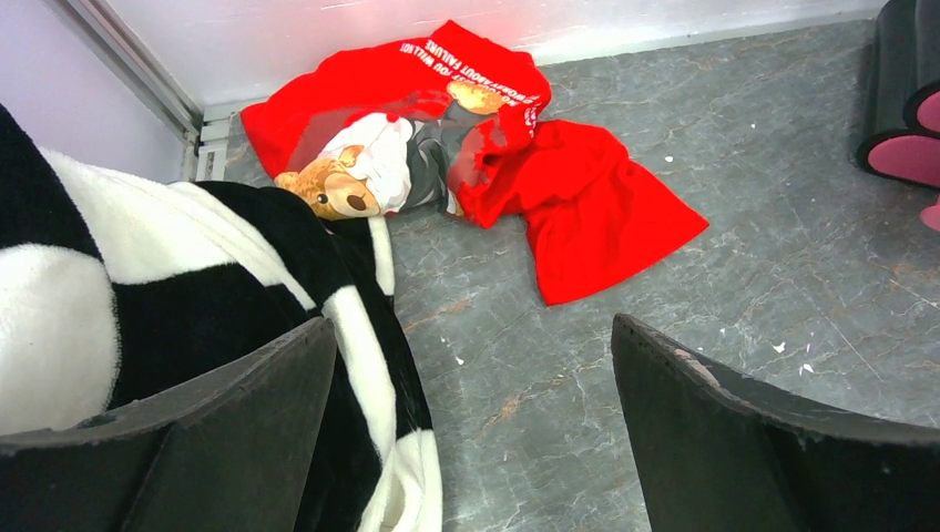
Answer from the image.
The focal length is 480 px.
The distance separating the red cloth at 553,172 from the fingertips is 31.0cm.
